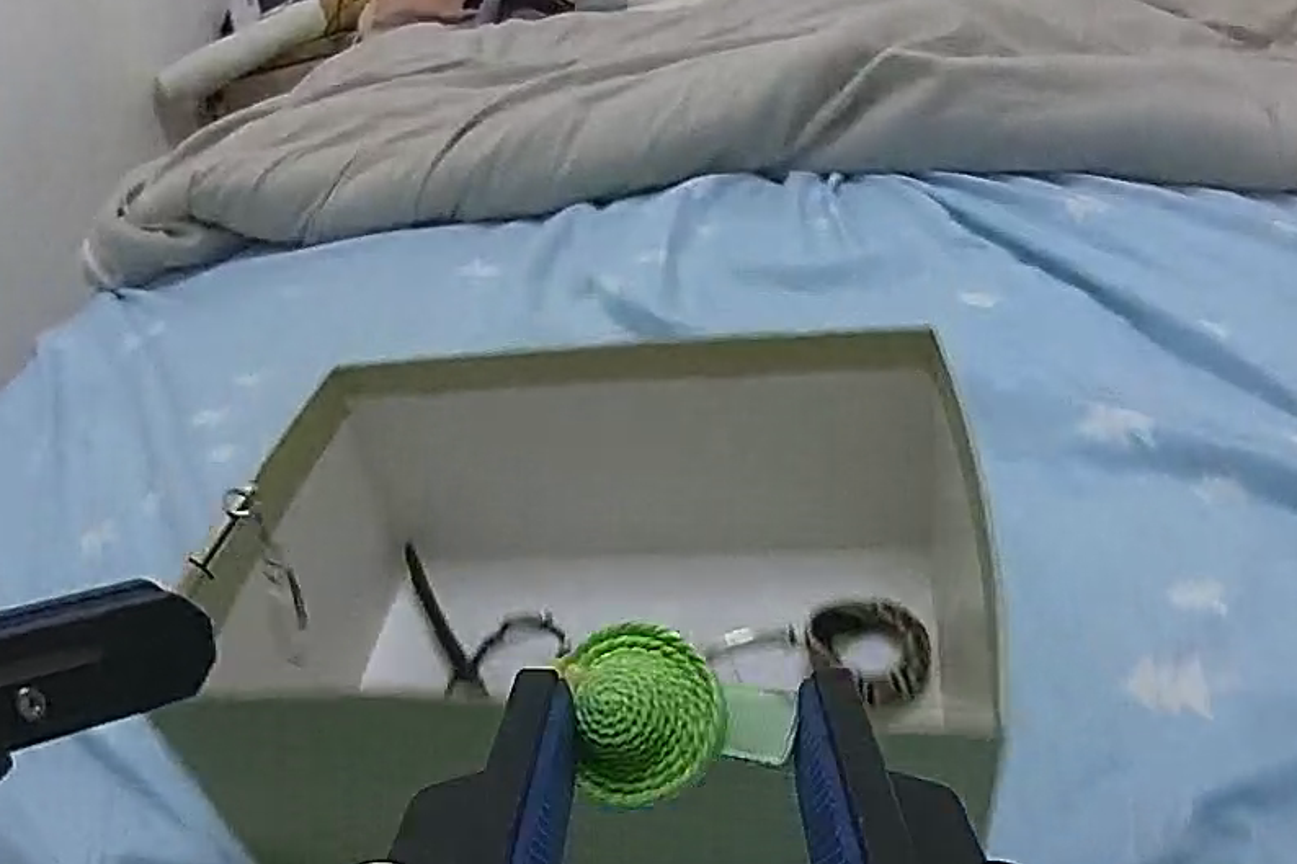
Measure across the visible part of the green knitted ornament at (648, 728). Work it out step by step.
Physical size ~ 2.3 cm
Edge pixels: (631, 624), (660, 800)
Size in the image = sqrt((660 - 631)**2 + (800 - 624)**2) = 178 px
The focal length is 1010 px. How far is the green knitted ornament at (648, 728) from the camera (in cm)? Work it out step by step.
Distance from the camera = focal length * physical size / size in the image = 1010 * 2.3 / 178 = 13.1 cm
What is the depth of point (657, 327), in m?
0.592
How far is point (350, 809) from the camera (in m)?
0.271
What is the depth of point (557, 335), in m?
0.613
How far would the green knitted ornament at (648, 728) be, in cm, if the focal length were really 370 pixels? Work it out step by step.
Distance from the camera = focal length * physical size / size in the image = 370 * 2.3 / 178 = 4.8 cm
